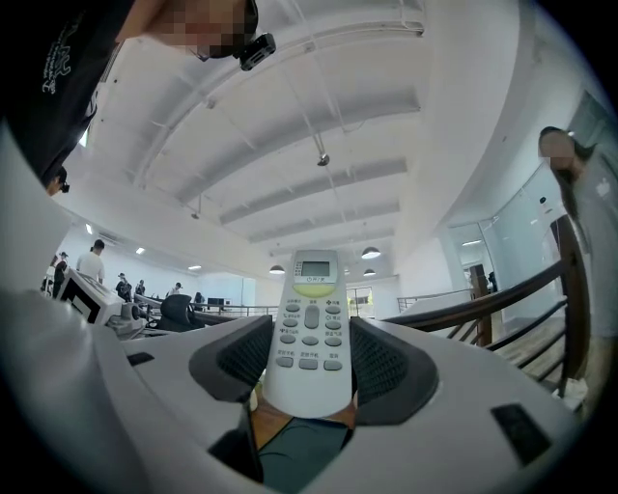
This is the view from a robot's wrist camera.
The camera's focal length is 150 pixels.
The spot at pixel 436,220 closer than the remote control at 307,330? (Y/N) N.
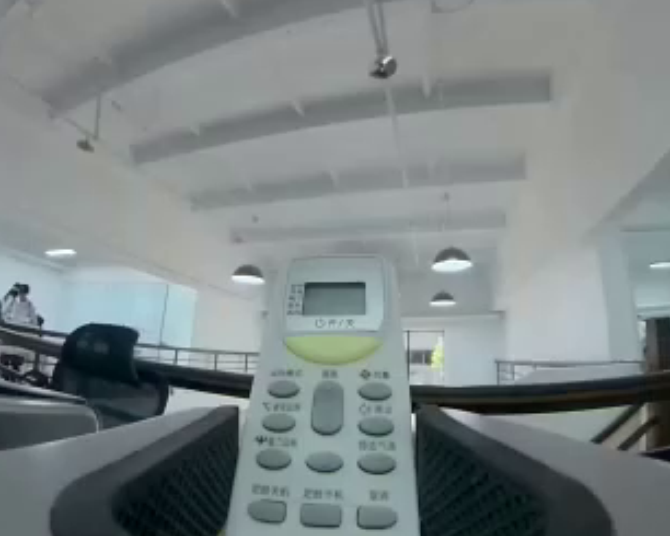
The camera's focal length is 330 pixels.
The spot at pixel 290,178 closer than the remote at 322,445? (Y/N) N.
